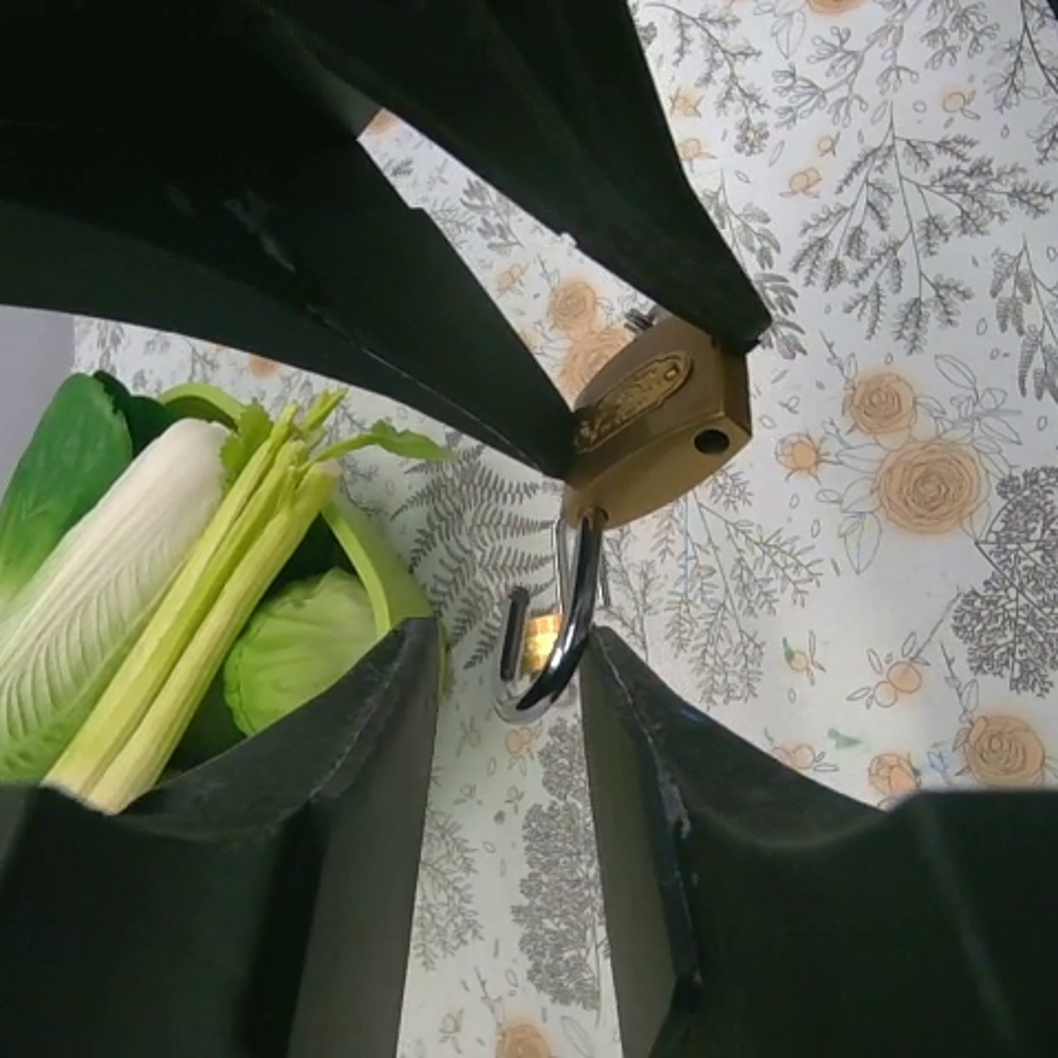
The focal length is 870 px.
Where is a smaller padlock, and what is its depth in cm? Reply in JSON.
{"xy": [662, 417], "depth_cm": 13.9}
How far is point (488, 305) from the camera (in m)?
0.165
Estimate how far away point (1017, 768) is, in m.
0.313
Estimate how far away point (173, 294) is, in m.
0.124
